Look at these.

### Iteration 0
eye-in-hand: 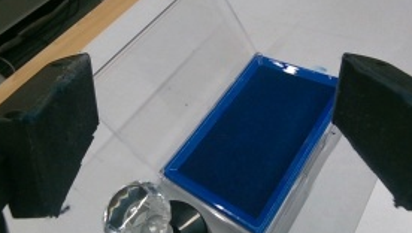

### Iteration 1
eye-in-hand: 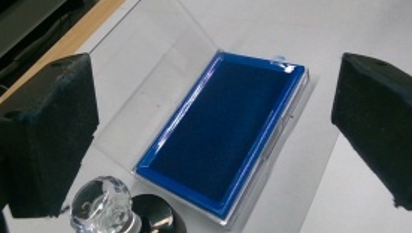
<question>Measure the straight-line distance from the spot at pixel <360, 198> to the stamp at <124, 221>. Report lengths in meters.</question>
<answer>0.139 m</answer>
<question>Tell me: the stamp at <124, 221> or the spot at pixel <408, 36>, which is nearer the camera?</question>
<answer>the stamp at <124, 221></answer>
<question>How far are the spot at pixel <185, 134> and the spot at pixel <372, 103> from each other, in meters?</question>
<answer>0.177 m</answer>
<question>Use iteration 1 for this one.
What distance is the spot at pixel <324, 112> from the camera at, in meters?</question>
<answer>0.243 m</answer>
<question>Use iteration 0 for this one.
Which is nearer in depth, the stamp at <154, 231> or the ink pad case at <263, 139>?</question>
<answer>the stamp</answer>
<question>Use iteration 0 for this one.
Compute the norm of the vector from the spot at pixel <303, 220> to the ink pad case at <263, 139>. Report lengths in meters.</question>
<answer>0.058 m</answer>
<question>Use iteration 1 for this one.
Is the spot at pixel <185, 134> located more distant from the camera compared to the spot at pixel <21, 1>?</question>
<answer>no</answer>
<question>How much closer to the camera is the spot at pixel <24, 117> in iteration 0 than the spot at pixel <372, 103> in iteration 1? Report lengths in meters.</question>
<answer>0.021 m</answer>
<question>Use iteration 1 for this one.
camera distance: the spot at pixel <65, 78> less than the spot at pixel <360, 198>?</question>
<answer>yes</answer>
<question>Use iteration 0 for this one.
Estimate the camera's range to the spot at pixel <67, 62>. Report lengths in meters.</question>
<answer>0.094 m</answer>
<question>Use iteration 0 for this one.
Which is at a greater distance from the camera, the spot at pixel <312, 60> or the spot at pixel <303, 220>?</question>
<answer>the spot at pixel <312, 60></answer>
